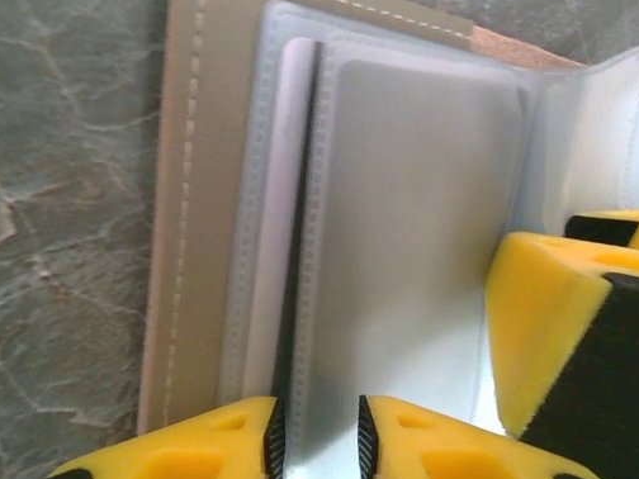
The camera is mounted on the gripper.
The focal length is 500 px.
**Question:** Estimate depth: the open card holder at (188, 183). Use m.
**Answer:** The open card holder at (188, 183) sits about 0.076 meters away.

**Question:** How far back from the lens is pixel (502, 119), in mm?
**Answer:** Around 103 millimeters.

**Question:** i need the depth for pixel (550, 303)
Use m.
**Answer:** It's about 0.082 meters away.

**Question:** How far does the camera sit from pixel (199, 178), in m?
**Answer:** I'd say 0.077 meters.

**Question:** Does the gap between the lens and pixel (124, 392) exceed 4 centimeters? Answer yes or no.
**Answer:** yes

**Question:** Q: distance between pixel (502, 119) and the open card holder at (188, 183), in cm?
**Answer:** 6.6 centimeters

